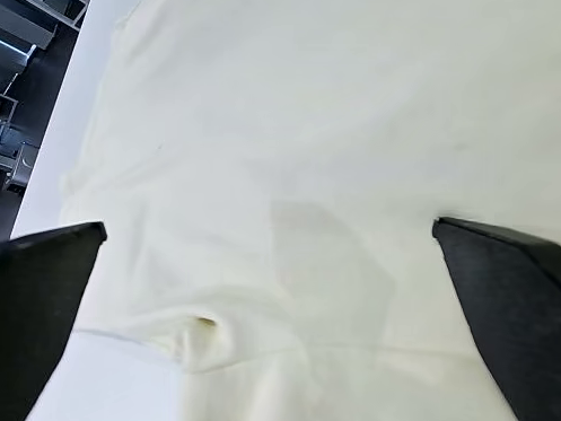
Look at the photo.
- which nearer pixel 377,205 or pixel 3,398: Pixel 3,398
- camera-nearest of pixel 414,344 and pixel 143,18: Pixel 414,344
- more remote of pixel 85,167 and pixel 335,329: Pixel 85,167
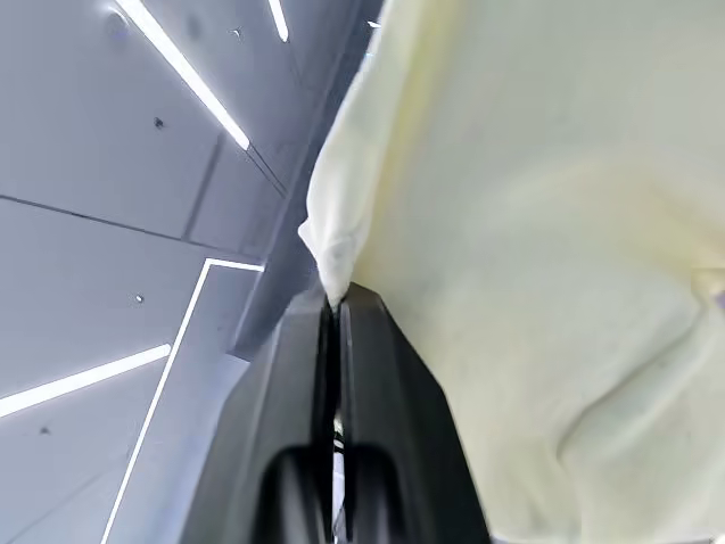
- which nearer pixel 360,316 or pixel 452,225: Pixel 360,316
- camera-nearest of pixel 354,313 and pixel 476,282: Pixel 354,313
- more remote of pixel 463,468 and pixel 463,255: Pixel 463,255
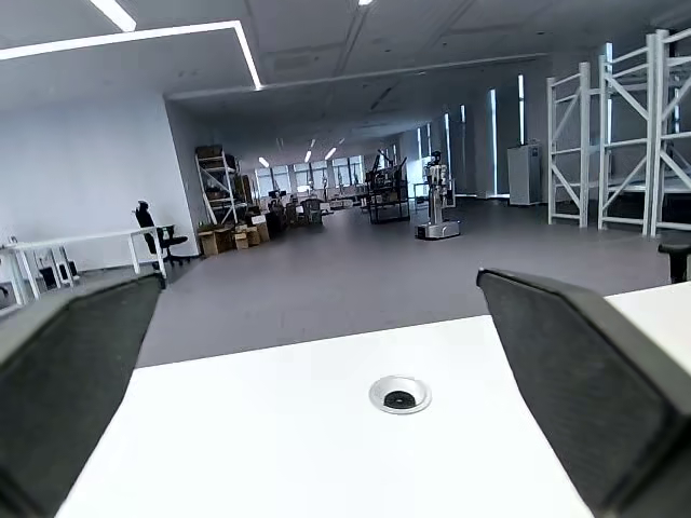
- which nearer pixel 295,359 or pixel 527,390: Pixel 527,390
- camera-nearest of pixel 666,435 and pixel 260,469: Pixel 666,435
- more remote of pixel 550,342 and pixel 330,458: Pixel 330,458
